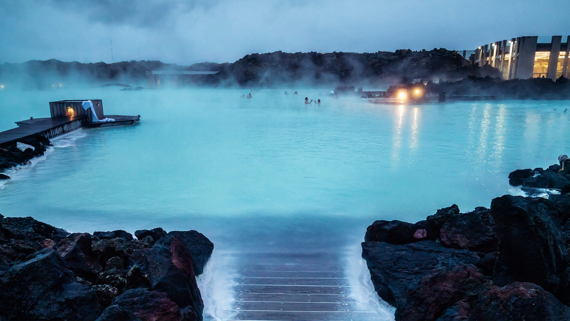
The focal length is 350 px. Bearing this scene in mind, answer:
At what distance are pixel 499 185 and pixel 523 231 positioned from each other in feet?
13.5

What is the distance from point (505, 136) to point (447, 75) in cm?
3574

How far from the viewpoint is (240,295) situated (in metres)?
2.48

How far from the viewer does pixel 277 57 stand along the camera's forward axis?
67.7 meters

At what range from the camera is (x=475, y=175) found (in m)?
6.25

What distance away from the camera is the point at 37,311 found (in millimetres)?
1786

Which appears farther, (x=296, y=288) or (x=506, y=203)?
(x=296, y=288)

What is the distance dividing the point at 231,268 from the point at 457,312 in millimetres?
1740

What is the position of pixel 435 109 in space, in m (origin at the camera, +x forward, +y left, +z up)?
(17.47, -7.52, 2.53)

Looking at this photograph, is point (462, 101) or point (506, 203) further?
point (462, 101)

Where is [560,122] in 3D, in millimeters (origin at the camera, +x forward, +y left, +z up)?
(13141, -10347, 1435)

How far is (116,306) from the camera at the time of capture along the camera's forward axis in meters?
1.71

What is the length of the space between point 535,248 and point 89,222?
4.37 m

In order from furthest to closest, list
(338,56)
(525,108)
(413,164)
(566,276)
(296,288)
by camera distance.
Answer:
1. (338,56)
2. (525,108)
3. (413,164)
4. (296,288)
5. (566,276)

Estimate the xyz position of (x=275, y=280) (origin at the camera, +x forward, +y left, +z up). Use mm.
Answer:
(2699, 70, -923)

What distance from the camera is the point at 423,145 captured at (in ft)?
29.0

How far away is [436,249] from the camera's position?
9.23 feet

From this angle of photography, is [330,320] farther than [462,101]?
No

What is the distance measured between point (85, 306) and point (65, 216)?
2.98m

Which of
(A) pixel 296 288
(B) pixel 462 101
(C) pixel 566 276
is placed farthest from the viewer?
(B) pixel 462 101

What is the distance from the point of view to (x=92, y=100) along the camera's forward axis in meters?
12.5

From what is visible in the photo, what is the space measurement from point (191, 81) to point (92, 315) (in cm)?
5825

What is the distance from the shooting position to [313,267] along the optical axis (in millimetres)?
2953
